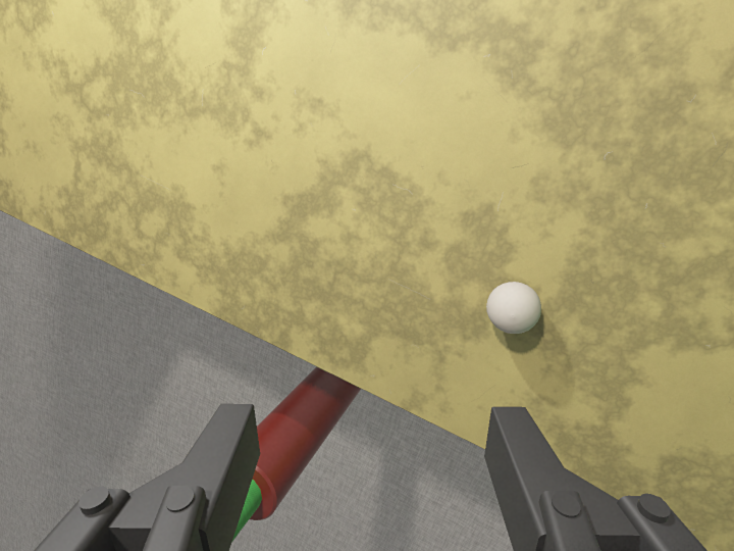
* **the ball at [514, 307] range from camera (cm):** 32.7
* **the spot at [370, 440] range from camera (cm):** 162.8
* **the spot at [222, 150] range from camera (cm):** 42.9
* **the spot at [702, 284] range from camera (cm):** 31.6
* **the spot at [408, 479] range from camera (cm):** 161.3
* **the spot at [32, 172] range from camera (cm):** 53.2
